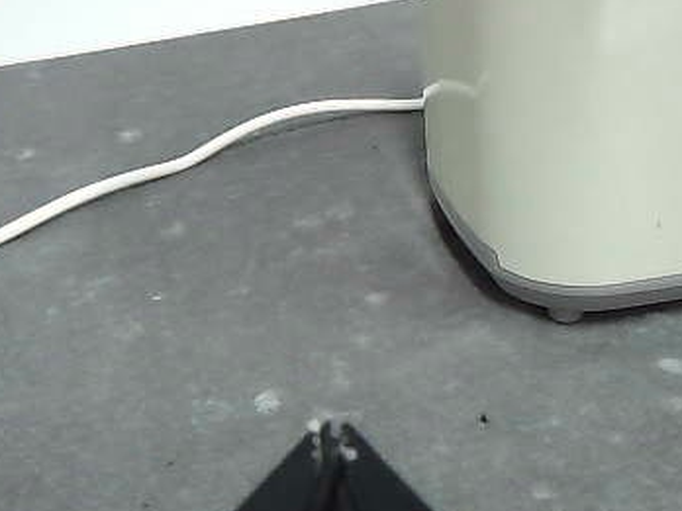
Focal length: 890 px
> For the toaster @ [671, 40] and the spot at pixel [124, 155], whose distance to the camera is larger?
The spot at pixel [124, 155]
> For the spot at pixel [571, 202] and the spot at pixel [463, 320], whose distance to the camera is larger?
The spot at pixel [463, 320]
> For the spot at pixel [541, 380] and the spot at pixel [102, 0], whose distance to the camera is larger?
The spot at pixel [102, 0]
